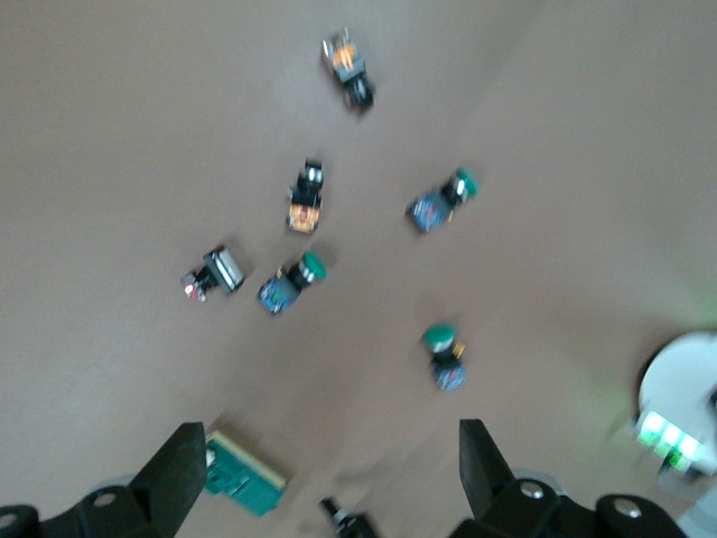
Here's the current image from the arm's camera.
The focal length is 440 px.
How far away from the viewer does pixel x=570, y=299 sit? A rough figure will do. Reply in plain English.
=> From where the picture was taken, pixel x=570, y=299 is about 576 mm away.
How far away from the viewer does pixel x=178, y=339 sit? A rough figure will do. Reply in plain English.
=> From where the picture was taken, pixel x=178, y=339 is about 524 mm away.
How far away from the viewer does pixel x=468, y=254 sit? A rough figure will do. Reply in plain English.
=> From where the picture was taken, pixel x=468, y=254 is about 544 mm away.
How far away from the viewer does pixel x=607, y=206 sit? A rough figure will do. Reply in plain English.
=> From where the picture was taken, pixel x=607, y=206 is about 552 mm away.
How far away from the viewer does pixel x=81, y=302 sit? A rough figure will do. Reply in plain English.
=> From where the picture was taken, pixel x=81, y=302 is about 501 mm away.
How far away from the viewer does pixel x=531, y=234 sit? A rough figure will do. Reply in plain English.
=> From where the picture was taken, pixel x=531, y=234 is about 548 mm away.
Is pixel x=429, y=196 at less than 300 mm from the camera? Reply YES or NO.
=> NO.
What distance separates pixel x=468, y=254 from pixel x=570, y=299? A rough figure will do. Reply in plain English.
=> The real-world distance between pixel x=468, y=254 and pixel x=570, y=299 is approximately 159 mm.
